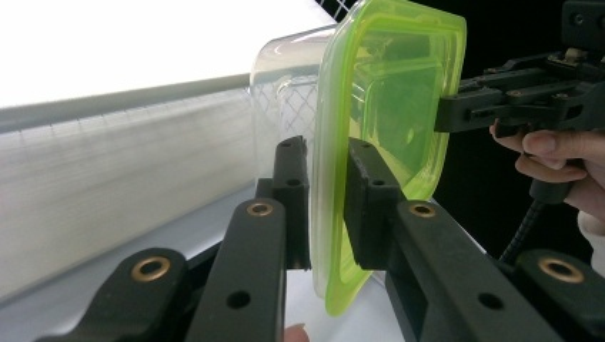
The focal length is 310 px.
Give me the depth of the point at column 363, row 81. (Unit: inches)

7.4

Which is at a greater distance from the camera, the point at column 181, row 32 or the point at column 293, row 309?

point at column 181, row 32

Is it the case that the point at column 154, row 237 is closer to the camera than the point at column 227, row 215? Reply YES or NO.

YES

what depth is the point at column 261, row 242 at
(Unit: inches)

2.5

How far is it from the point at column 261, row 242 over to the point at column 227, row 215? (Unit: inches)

12.9

